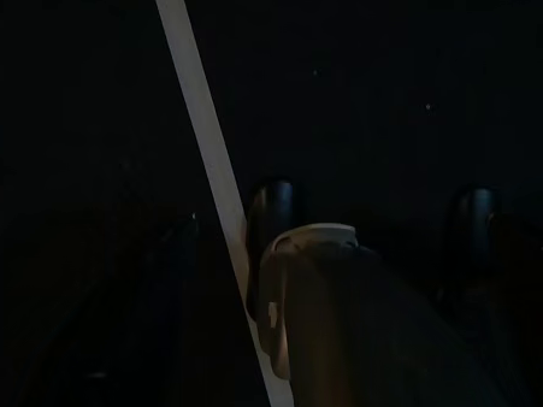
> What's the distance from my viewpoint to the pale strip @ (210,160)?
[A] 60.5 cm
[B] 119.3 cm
[A]
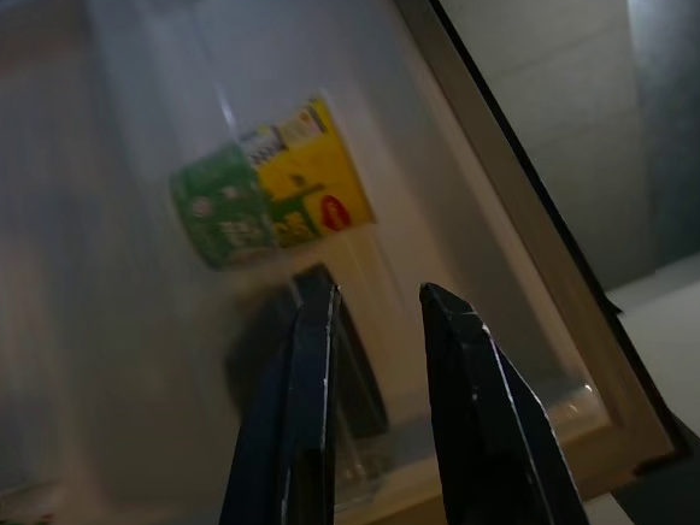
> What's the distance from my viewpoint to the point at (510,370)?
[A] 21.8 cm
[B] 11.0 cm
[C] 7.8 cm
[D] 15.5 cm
[C]
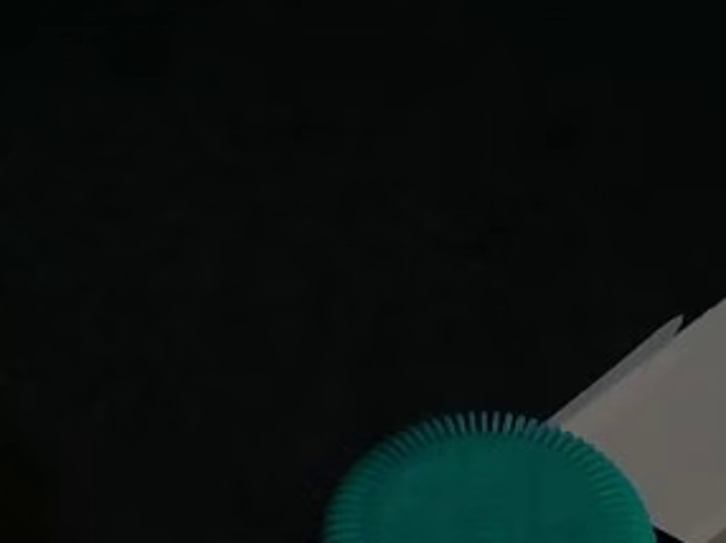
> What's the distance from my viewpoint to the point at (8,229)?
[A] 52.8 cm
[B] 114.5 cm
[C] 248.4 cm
[A]
